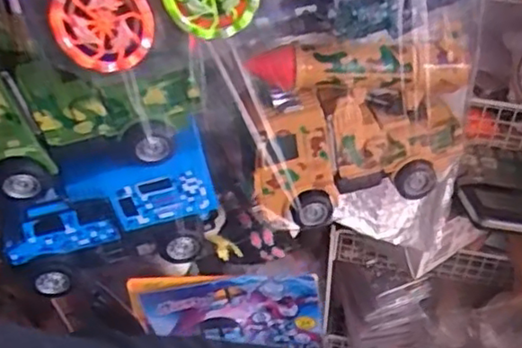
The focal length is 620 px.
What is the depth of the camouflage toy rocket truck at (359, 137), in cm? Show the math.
Opposite edges: (245, 68), (473, 68)
Real span ~ 15.2 cm
Span in pixels = 473 - 245 = 228 px
Distance = focal length * real span / span in pixels = 620 * 15.2 / 228 = 41.3 cm
